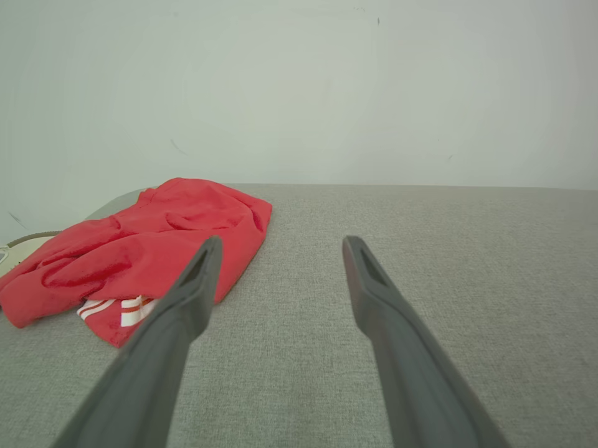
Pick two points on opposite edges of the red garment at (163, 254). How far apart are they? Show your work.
True size ~ 25.5 cm
Opposite edges: (12, 322), (271, 206)
Size in the image = sqrt((271 - 12)**2 + (322 - 206)**2) = 284 px
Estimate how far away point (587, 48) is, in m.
0.501
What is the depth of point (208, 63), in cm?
55.1
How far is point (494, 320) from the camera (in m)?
0.217
